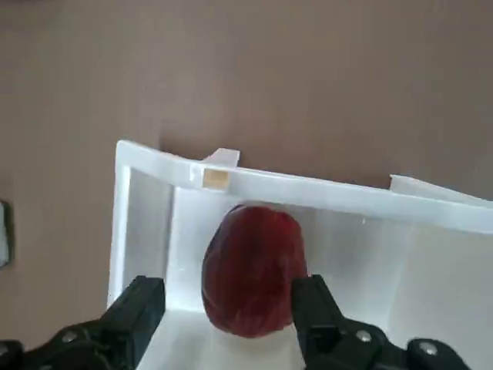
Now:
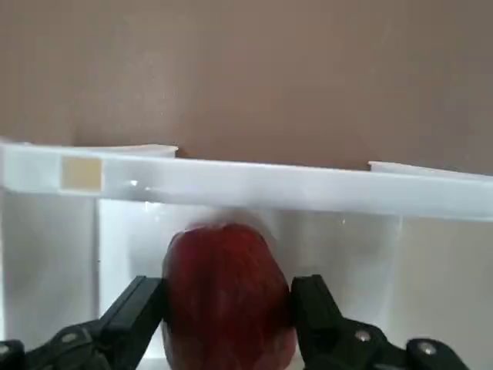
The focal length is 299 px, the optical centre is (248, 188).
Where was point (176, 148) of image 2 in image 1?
[239, 152]
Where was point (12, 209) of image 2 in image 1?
[133, 191]
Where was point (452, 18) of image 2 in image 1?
[472, 62]
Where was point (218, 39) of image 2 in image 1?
[279, 70]
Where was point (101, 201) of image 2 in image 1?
[177, 188]
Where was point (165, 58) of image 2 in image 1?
[236, 82]
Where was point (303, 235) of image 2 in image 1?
[331, 229]
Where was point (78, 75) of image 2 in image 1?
[169, 92]
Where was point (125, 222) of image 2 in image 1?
[194, 206]
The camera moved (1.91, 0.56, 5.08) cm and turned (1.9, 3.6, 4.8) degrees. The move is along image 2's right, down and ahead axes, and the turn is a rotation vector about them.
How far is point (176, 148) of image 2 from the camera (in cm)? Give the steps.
Match in image 1: (239, 152)
Lens distortion: small
With the camera's turn undone = (239, 152) rotated by (-1.9, -3.6, -4.8) degrees = (218, 164)
Parallax in x = 218 - 176 = 42 px
Pixels from centre = 218 - 248 = -30 px
Depth = (focal length · move right - pixels from centre · move ahead) / parallax = (299 · 1.91 - (-30) · 5.08) / 42 = (571.09 - (-152.4)) / 42 = 723.49 / 42 = 17.2 cm
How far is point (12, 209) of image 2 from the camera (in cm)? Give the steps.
Match in image 1: (133, 191)
Lens distortion: small
With the camera's turn undone = (133, 191) rotated by (-1.9, -3.6, -4.8) degrees = (112, 212)
Parallax in x = 112 - 12 = 100 px
Pixels from centre = 112 - 248 = -136 px
Depth = (focal length · move right - pixels from centre · move ahead) / parallax = (299 · 1.91 - (-136) · 5.08) / 100 = (571.09 - (-690.88)) / 100 = 1261.97 / 100 = 12.6 cm
